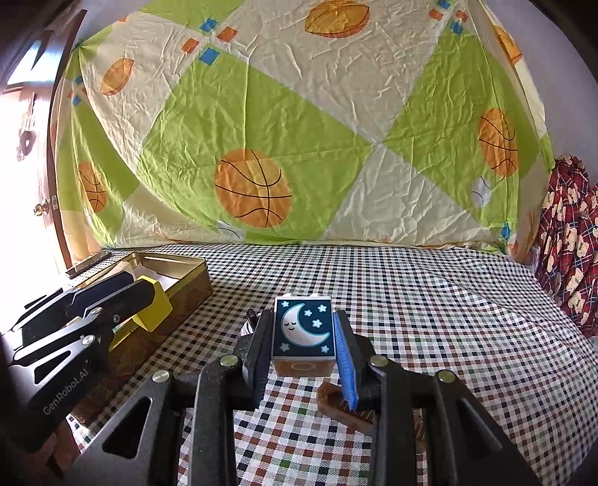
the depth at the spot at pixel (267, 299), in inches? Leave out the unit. 12.3
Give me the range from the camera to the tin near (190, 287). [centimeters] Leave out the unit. 27.7
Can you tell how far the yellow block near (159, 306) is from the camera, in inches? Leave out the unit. 5.5
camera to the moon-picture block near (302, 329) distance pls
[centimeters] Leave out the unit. 11.1
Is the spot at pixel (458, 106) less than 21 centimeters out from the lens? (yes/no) no
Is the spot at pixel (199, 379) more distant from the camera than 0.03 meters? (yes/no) yes
